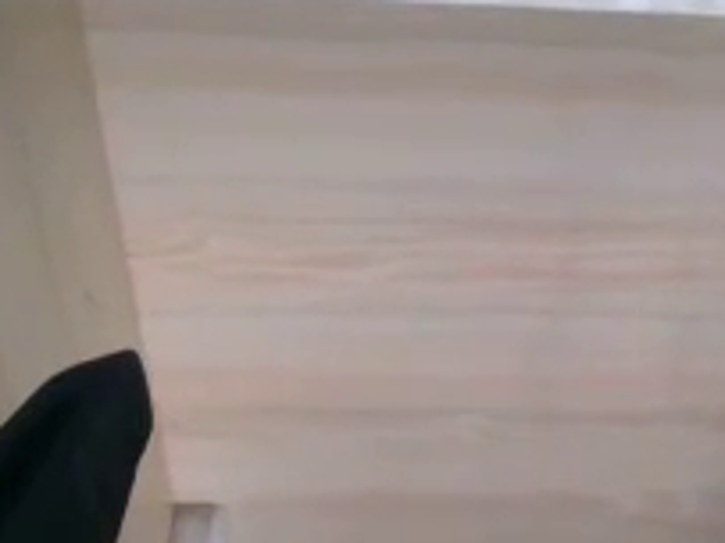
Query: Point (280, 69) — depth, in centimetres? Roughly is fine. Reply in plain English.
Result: Point (280, 69) appears at a camera distance of 76 cm.
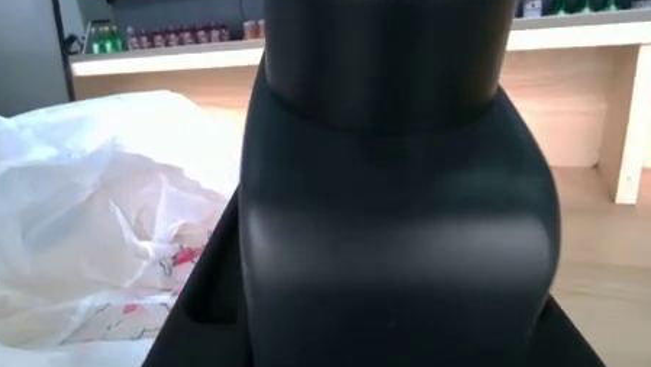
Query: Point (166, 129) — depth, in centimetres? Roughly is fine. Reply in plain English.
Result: Point (166, 129) appears at a camera distance of 42 cm.
